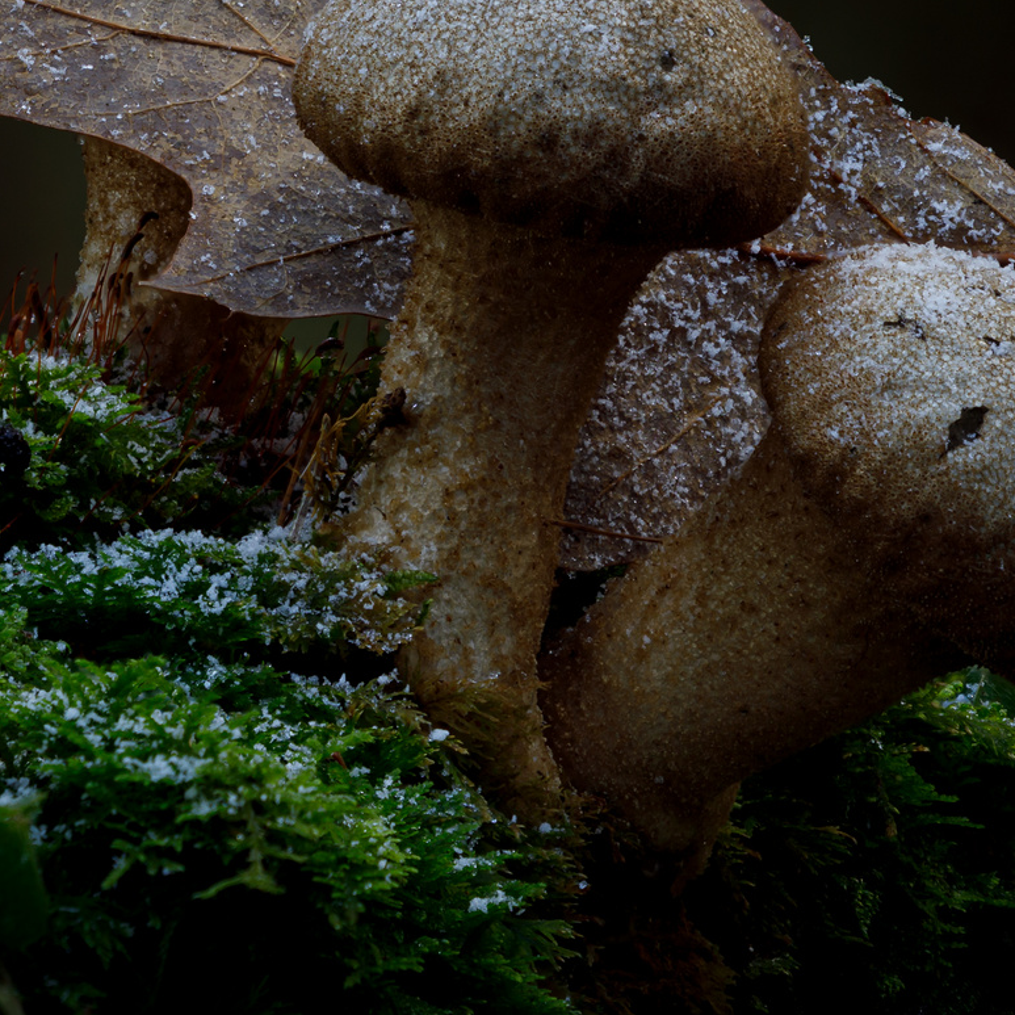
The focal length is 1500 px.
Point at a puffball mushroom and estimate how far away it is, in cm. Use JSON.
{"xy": [531, 240], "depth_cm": 9.6}
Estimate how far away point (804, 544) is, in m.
0.097
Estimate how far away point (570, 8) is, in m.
0.089
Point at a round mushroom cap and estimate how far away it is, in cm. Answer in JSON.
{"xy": [557, 82], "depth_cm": 8.6}
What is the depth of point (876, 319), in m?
0.094
